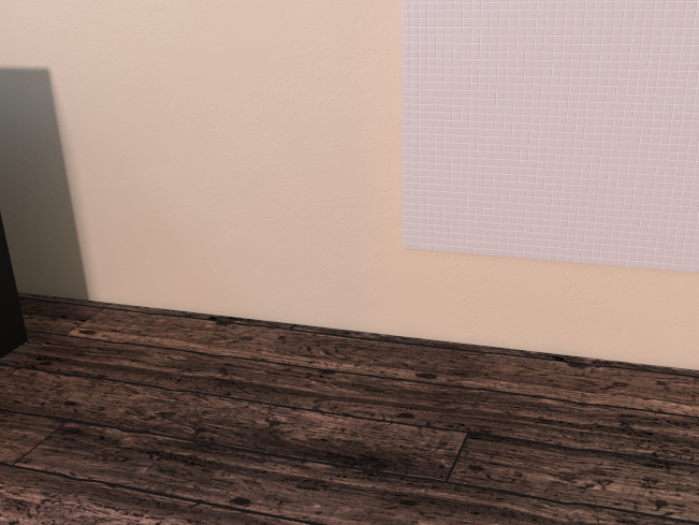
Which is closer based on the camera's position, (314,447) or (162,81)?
(314,447)

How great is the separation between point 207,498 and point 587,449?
2.67 ft

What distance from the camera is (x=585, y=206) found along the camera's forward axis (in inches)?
90.1

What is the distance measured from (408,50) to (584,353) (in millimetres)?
883

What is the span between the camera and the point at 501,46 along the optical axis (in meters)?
2.22

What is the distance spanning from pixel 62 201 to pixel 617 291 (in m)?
1.59

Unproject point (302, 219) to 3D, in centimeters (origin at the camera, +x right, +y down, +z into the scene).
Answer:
(-13, -11, 256)

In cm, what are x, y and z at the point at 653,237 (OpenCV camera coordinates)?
(72, -6, 227)

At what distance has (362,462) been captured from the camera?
6.59 feet

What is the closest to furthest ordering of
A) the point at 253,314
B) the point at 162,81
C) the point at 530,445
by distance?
the point at 530,445 < the point at 162,81 < the point at 253,314

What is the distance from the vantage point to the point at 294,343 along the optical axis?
258cm

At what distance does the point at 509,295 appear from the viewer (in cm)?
245

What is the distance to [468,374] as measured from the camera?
2.38 metres

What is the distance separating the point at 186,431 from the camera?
7.05ft

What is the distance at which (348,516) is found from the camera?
1828 millimetres

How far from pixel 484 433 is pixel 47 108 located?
1524mm

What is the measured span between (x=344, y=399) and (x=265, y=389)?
20 cm

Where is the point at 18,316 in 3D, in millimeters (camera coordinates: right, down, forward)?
(-910, 148, 2593)

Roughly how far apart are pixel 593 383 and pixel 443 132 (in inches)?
28.0

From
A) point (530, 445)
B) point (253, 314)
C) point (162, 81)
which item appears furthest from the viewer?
point (253, 314)

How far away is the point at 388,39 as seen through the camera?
2301 mm

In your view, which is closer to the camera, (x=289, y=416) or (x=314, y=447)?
(x=314, y=447)

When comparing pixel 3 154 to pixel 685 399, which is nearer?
pixel 685 399
